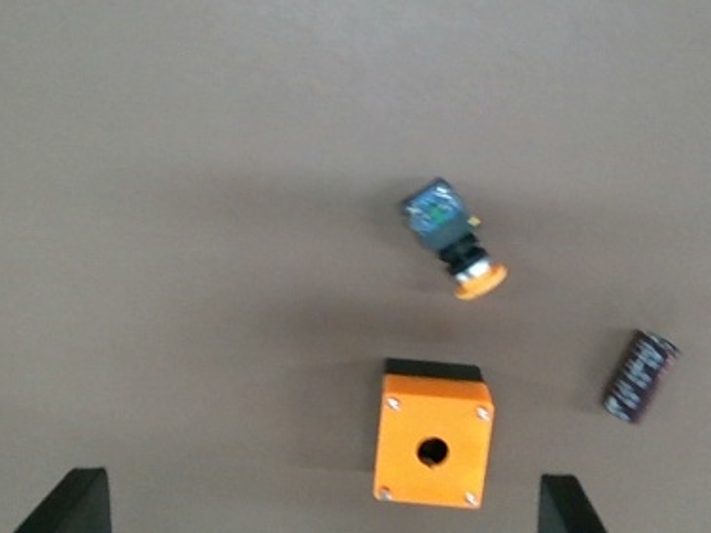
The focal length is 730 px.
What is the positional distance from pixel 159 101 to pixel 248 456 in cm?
27.2

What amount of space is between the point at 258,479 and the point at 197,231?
0.198 metres

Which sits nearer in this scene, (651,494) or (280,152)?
(280,152)

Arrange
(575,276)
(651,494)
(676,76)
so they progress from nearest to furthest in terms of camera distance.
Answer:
(676,76) → (575,276) → (651,494)

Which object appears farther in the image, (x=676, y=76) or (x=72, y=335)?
(x=72, y=335)

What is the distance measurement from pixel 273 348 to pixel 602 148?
274mm

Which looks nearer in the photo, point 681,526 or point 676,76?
point 676,76

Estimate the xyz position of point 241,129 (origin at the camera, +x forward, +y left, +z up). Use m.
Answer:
(0.502, 0.078, 0.095)

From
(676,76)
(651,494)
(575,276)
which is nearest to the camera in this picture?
(676,76)

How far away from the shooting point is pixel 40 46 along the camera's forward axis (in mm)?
494

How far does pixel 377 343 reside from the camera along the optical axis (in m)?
0.539

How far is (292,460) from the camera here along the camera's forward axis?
56.7 cm

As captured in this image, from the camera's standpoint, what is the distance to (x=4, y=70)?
499mm

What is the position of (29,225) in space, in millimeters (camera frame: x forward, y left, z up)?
(527, 233, 30)

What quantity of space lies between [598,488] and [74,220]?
0.437 meters

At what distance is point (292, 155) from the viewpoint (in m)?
0.505

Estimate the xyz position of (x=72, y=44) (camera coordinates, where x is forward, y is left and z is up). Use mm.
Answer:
(492, 191, 151)

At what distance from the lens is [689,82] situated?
0.479 m

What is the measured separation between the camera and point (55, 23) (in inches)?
19.26

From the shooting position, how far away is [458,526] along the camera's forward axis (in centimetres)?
57.6

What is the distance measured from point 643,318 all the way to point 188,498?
14.58 inches

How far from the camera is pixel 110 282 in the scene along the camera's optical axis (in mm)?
536

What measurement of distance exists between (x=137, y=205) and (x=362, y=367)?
19.9 centimetres
